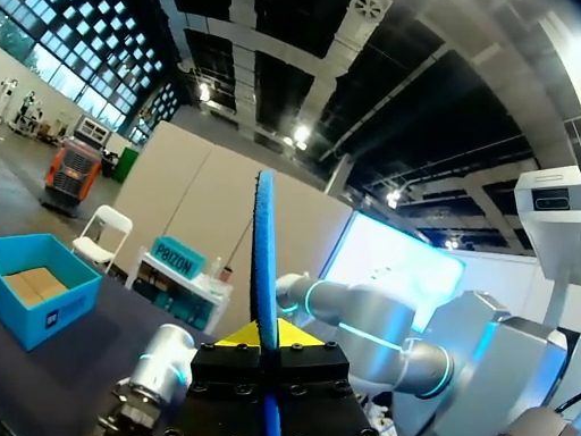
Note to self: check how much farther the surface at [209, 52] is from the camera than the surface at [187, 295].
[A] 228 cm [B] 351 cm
[B] 351 cm

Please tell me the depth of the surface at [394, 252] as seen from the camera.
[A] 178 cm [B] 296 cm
[A] 178 cm

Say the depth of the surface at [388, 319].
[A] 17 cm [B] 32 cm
[B] 32 cm

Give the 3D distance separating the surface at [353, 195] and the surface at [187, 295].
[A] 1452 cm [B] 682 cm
[B] 682 cm

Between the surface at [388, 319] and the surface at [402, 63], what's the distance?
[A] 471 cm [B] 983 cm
[A] 471 cm

